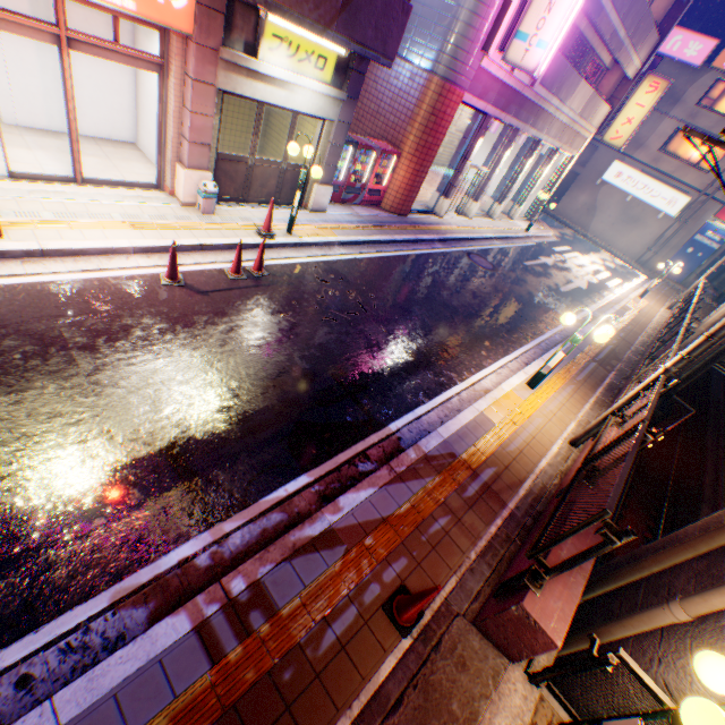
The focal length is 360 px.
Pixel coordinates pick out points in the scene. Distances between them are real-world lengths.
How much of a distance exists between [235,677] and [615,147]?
27894mm

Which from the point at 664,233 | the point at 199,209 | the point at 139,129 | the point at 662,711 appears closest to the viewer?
the point at 662,711

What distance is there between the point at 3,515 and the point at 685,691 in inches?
281

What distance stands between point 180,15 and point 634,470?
27.4 metres

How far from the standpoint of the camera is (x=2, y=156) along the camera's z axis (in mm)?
7578

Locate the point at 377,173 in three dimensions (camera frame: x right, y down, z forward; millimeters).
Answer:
(568, -7000, 13453)

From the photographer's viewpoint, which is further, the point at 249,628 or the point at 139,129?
the point at 139,129

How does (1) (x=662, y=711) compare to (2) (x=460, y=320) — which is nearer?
(1) (x=662, y=711)

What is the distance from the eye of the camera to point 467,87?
40.3 ft

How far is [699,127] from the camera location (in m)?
25.2

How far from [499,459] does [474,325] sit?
198 inches

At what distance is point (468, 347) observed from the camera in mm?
9672

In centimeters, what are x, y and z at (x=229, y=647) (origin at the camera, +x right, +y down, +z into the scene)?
(-125, 268, 341)

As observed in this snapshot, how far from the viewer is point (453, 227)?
16.8 m

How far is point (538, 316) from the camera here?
13.2 m

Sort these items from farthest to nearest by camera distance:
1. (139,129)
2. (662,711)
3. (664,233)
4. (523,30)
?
(664,233) → (523,30) → (139,129) → (662,711)

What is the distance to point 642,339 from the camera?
15.3 meters

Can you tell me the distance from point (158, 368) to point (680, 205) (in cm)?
3588

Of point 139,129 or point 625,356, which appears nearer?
point 139,129

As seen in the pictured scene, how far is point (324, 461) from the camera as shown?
18.0 feet

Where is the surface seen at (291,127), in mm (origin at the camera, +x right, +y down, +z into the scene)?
(-1863, -6185, 9539)

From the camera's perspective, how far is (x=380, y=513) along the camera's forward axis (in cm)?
498

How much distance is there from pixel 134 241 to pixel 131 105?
212 inches
